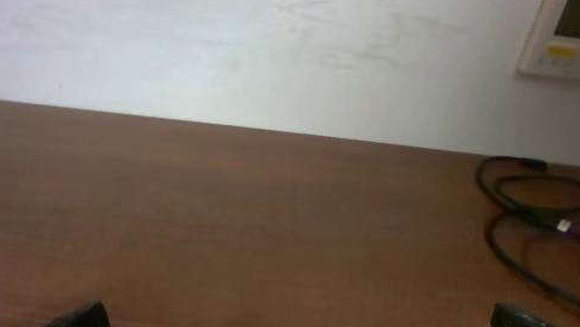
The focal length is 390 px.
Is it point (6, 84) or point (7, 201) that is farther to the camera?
point (6, 84)

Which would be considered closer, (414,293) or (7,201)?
(414,293)

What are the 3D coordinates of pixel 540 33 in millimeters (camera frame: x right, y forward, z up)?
(350, 536, 182)

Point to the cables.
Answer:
(557, 232)

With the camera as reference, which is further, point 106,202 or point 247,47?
point 247,47

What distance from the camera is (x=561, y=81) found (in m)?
0.578

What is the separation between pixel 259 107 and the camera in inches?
24.17

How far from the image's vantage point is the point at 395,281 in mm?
349

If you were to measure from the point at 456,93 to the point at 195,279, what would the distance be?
47.5 cm

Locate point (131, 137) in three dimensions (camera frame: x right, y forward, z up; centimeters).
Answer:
(-22.0, 54.8, 3.5)

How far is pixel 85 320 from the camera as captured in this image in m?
0.084

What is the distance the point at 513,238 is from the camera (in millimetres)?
431

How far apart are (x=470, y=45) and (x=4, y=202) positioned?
0.608 meters

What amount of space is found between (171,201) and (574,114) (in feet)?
2.018

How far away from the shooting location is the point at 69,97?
616mm

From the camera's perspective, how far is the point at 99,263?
1.084 ft

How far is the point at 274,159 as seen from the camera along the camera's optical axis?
1.771 feet

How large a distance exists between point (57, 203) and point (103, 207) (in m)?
0.047
